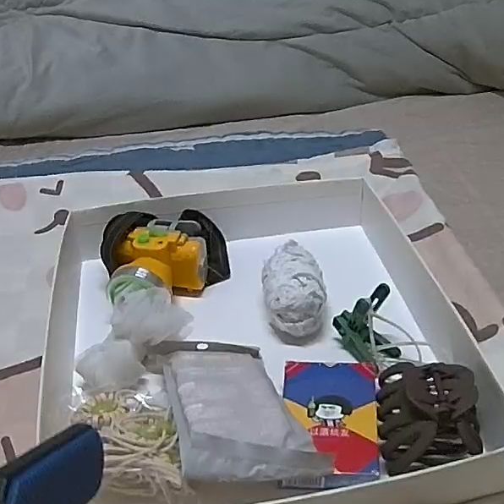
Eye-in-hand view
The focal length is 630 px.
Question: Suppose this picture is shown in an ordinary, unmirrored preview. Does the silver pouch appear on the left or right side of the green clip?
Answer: left

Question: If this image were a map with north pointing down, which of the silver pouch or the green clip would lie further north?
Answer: the silver pouch

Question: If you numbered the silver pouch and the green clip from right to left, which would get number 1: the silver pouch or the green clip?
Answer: the green clip

